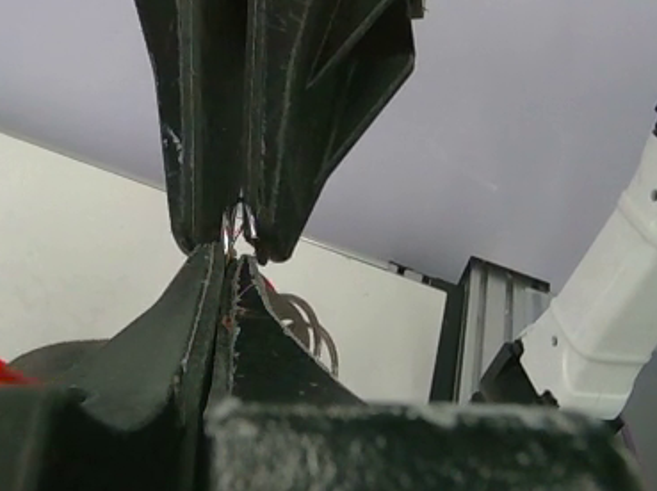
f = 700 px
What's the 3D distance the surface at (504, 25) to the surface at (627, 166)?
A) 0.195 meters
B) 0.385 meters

A

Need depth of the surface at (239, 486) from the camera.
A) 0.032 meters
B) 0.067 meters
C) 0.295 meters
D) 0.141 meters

A

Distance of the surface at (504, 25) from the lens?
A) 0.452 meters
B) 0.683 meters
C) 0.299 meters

B

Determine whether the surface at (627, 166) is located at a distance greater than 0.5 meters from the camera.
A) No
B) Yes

B

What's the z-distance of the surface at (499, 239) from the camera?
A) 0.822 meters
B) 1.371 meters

A

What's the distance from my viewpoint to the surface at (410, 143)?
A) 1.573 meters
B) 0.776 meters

B

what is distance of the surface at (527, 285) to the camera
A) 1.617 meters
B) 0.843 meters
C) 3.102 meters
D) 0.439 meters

B

